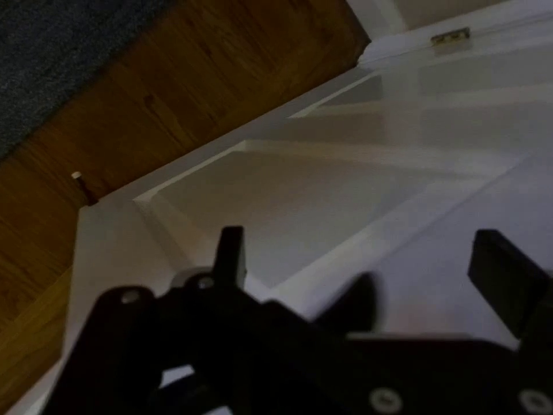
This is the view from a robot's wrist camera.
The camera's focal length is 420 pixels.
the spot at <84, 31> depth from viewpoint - 904 mm
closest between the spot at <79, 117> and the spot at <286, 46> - the spot at <79, 117>
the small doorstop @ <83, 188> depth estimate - 950 mm
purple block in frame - N
